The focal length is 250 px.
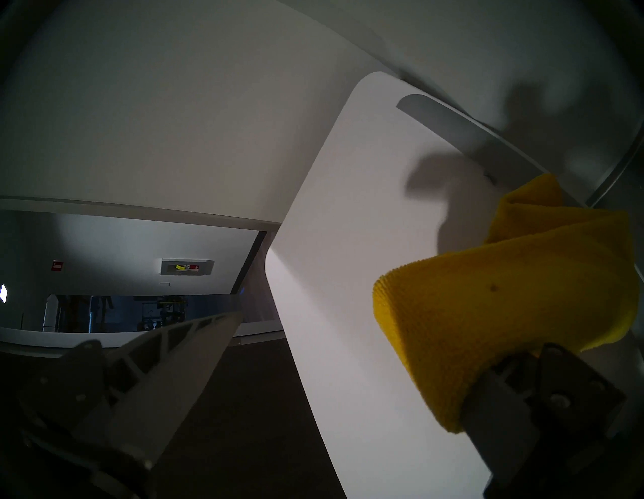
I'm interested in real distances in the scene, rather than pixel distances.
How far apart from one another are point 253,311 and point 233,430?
2220 millimetres

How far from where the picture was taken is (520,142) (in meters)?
0.207

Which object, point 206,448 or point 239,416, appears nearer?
point 206,448

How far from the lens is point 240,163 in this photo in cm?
48.8

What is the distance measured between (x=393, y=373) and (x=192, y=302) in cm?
491.5

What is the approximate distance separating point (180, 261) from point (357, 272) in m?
3.010

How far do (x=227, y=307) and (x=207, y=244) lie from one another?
154.9cm

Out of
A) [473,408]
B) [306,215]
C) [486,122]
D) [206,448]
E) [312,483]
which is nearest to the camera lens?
[473,408]

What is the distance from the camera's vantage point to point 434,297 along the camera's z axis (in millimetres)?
91

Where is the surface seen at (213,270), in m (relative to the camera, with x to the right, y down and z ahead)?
(-1.418, 0.262, 3.168)

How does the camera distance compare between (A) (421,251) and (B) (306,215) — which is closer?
(A) (421,251)

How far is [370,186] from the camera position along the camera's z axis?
335 mm

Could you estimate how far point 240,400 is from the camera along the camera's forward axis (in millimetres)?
1096

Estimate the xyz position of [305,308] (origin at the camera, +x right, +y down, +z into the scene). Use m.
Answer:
(-0.028, 0.107, 0.446)

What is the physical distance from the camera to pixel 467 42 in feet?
0.524

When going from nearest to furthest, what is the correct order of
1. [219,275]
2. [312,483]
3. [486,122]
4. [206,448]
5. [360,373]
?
1. [486,122]
2. [360,373]
3. [206,448]
4. [312,483]
5. [219,275]

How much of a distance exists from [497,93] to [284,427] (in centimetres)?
140.1

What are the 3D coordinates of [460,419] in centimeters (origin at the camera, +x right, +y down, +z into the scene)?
(4.6, 5.6, 7.1)

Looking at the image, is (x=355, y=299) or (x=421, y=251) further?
(x=355, y=299)

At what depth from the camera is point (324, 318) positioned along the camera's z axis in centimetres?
40.2

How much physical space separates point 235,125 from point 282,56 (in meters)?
0.143

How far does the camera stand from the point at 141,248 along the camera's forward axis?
2.419 meters

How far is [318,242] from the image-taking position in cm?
42.8
